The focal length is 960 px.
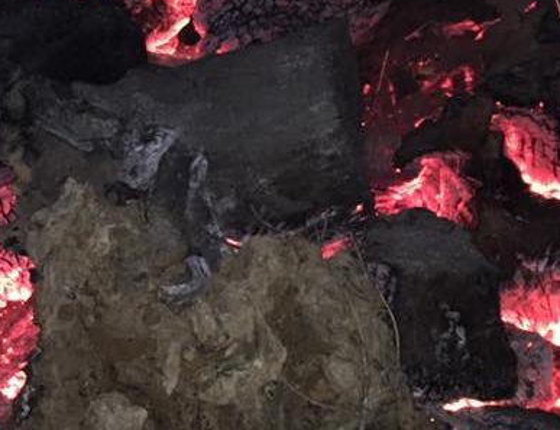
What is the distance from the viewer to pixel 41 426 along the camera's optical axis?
8.77ft

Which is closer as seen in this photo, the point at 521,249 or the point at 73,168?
the point at 73,168

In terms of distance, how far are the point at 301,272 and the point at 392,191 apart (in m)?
2.21

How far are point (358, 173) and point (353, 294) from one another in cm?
124

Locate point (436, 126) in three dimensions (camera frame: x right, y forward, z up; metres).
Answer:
(0.77, 4.81, 0.43)

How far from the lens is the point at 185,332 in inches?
104

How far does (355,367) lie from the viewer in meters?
2.85

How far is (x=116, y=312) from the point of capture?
8.89ft

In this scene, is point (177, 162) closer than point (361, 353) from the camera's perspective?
No

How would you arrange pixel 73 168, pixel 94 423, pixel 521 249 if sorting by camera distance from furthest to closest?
pixel 521 249, pixel 73 168, pixel 94 423

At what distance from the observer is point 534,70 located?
504 centimetres

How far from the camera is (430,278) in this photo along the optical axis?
3861mm

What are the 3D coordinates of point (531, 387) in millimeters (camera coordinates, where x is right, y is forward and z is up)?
(1048, 4054, -719)

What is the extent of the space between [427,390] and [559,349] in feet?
2.71

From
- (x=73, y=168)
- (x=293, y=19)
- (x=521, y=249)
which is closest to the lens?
(x=73, y=168)

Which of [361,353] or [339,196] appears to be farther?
[339,196]

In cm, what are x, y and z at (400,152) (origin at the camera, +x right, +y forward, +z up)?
(59, 483, 31)

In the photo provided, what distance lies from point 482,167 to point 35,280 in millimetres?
2638

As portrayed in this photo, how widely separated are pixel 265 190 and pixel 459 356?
1041 millimetres

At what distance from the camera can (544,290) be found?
4.48 metres

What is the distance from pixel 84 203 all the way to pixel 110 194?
908 mm

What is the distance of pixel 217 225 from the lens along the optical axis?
3989mm

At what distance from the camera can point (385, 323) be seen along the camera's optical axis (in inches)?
121
